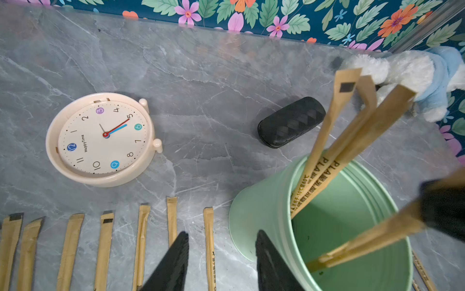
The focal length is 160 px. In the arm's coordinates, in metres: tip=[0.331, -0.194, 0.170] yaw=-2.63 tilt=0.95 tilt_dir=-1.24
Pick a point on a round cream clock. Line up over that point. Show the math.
Round cream clock: pixel (103, 138)
Where the gripper would land: (199, 234)
Gap right in the picture ~ -0.141 m
Gap up in the picture ~ 0.111 m
Picture right, in the arm's axes = (cos(yaw), sin(yaw)) = (cos(-2.63), sin(-2.63)) = (-0.872, -0.490)
Picture up, in the arm's axes = (-sin(yaw), cos(yaw)) = (0.490, -0.872)
Move = gap right * picture right + gap up * picture up = -0.141 * (-0.872, -0.490) + 0.111 * (0.490, -0.872) = (0.177, -0.028) m
Goal = tip + move = (0.331, -0.194) + (0.177, -0.028) = (0.508, -0.222) m
Distance to move = sqrt(0.177**2 + (-0.028)**2) = 0.179 m
Lined up to begin with (within 0.02 m)? 0.179 >= 0.02, so no
